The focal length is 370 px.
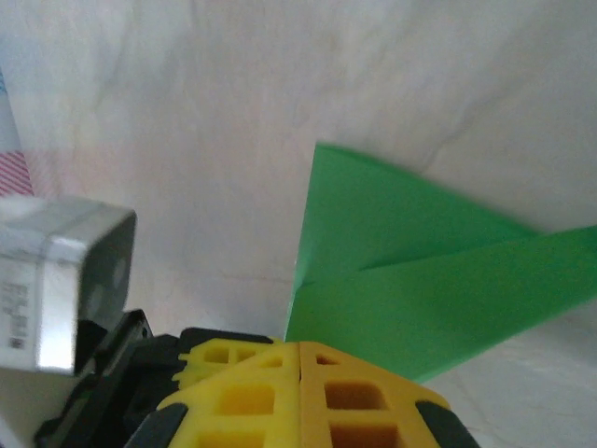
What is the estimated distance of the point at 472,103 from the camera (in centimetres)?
8.9

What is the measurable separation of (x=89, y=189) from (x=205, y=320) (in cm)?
20.3

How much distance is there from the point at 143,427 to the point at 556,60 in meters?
0.10

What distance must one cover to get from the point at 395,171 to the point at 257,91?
0.221ft

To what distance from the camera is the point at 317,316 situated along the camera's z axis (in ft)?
0.43

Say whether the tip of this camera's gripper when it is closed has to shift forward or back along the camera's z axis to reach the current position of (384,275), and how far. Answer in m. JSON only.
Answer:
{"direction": "forward", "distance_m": 0.019}

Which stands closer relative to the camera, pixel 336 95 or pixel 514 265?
pixel 514 265

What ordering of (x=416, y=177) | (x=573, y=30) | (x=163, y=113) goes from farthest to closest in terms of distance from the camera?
(x=163, y=113), (x=416, y=177), (x=573, y=30)

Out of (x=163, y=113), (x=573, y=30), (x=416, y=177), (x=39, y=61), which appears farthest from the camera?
(x=39, y=61)

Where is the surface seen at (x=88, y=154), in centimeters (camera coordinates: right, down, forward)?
(-18.1, -6.2, 32.0)

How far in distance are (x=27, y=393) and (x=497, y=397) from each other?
0.450ft

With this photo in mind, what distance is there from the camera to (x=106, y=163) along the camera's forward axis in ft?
0.95

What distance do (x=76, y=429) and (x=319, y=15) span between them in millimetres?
148

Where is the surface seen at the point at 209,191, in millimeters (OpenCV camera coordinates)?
(-43, -17, 187)

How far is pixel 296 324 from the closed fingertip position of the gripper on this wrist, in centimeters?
4.4

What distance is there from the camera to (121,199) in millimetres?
283

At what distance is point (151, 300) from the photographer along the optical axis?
0.948ft

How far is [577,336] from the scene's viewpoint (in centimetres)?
8.5

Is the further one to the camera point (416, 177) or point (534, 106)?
point (416, 177)

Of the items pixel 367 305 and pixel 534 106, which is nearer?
pixel 534 106

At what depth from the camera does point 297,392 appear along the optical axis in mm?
66

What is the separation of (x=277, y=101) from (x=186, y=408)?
109mm

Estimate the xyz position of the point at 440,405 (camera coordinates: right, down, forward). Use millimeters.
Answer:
(25, 30, 61)

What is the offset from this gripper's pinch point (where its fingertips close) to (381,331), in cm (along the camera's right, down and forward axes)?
(2.6, -0.1, 2.3)

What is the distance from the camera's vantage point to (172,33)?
6.99 inches

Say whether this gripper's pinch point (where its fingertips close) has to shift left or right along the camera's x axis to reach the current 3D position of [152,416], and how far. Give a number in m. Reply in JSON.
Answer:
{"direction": "left", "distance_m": 0.025}

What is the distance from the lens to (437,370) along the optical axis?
4.19 inches
